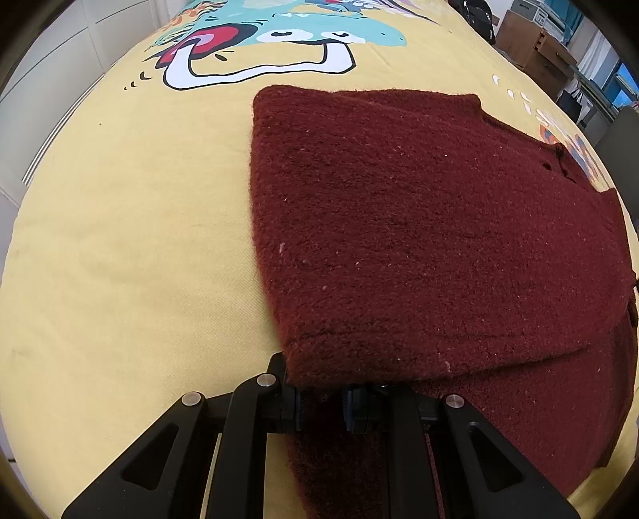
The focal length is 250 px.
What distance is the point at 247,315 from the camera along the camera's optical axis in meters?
0.116

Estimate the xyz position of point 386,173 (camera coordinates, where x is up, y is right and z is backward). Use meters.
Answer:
(0.047, 0.032, -0.111)

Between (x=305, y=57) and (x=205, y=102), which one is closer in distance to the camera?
(x=205, y=102)

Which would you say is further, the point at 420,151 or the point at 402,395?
the point at 420,151

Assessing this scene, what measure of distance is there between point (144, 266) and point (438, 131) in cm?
19.9

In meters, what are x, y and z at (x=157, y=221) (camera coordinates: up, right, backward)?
(0.030, -0.104, -0.129)

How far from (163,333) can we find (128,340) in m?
0.028

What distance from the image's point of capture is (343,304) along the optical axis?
8.6 centimetres

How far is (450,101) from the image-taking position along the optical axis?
0.153 meters

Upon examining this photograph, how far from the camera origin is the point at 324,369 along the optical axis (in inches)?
2.93

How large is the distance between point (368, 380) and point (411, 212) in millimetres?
75

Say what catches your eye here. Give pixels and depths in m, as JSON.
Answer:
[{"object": "yellow printed sheet", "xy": [119, 260], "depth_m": 0.120}, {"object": "dark red knitted sweater", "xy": [419, 239], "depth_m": 0.102}]

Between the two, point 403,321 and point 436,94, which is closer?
point 403,321

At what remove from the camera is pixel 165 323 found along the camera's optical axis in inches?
4.39

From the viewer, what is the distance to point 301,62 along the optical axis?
201mm

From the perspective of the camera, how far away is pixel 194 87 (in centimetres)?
18.3

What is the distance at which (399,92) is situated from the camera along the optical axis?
0.152 m

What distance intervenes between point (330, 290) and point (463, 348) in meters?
0.058
